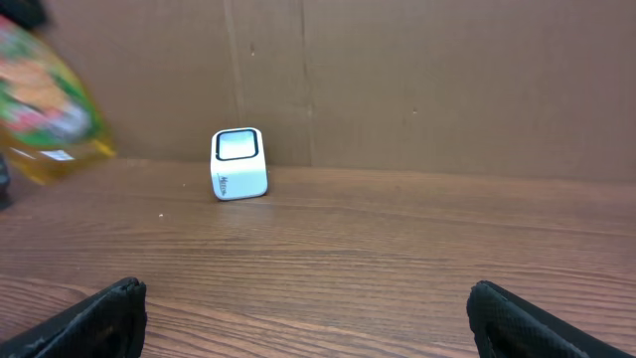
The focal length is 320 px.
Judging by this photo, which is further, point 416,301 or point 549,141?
point 549,141

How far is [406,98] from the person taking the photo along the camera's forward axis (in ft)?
1.842

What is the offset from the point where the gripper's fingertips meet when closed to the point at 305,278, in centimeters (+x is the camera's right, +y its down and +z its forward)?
(-1.1, 8.0, 27.2)

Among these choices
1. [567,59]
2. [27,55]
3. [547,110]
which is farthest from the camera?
[547,110]

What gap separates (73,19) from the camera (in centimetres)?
65.4

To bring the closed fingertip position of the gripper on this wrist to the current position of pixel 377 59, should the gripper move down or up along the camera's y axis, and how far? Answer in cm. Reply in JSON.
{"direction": "up", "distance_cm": 23.6}

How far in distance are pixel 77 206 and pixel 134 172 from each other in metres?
0.144

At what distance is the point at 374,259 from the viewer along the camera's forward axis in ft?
1.286

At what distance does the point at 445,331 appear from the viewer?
0.968ft

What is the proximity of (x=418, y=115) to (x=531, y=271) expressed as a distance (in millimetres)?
307

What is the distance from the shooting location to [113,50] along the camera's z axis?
0.661 metres

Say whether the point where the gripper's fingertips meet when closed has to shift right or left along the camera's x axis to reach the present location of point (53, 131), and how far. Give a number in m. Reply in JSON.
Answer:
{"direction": "left", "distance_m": 0.170}

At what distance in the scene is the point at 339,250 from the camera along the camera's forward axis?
41.1 centimetres

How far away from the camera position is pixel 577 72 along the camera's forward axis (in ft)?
1.583

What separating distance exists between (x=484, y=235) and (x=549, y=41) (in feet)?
1.018

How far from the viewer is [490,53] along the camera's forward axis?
50.1 cm

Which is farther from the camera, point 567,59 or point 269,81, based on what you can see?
point 269,81

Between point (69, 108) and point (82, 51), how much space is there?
2.013 ft

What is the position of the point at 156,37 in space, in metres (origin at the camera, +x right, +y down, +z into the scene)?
(-0.310, -0.275, 0.625)

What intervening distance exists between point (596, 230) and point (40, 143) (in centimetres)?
59.8

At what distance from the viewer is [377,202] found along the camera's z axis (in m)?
0.515

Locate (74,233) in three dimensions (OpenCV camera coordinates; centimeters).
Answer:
(-35.8, 8.2, 47.4)

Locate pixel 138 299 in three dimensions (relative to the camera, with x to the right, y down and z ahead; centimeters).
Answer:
(-5.0, 3.5, 9.1)

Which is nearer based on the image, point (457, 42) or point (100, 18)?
point (457, 42)

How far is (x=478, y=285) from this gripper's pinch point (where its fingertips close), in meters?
0.047

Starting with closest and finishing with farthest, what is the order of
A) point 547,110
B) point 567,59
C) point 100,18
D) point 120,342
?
point 120,342 → point 567,59 → point 547,110 → point 100,18

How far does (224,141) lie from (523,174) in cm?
53.4
